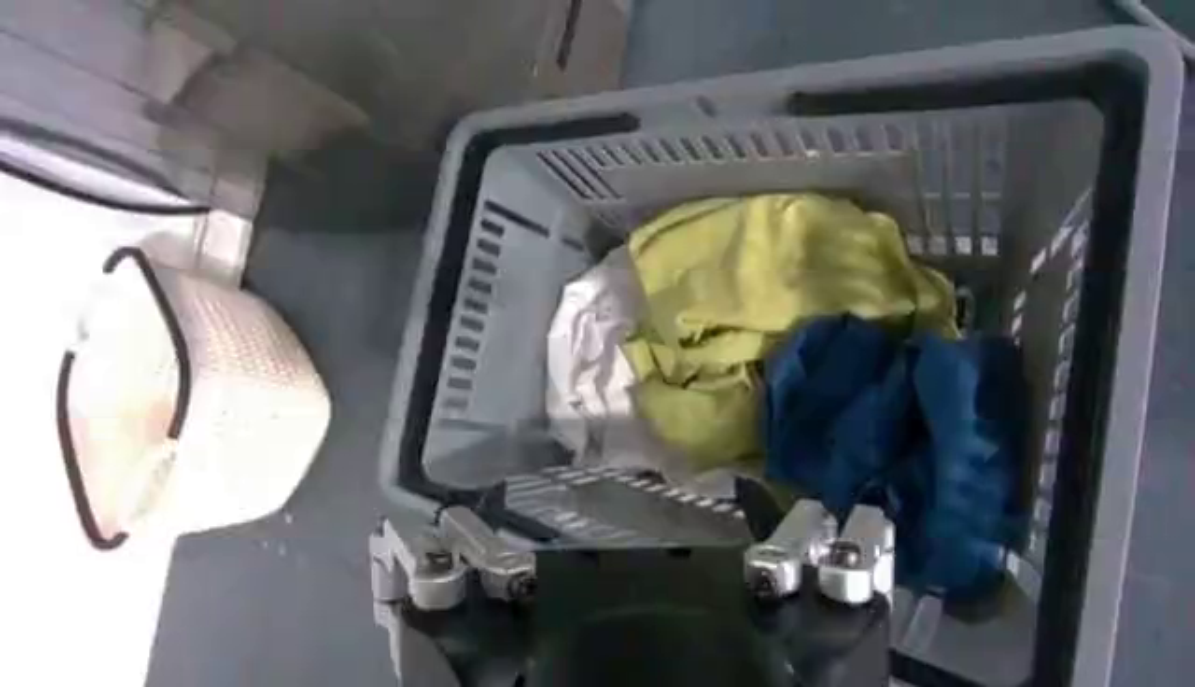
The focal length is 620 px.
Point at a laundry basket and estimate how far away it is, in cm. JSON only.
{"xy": [193, 394], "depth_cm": 59.2}
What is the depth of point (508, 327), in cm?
47.1
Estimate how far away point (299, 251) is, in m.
0.852
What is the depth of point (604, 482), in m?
0.462
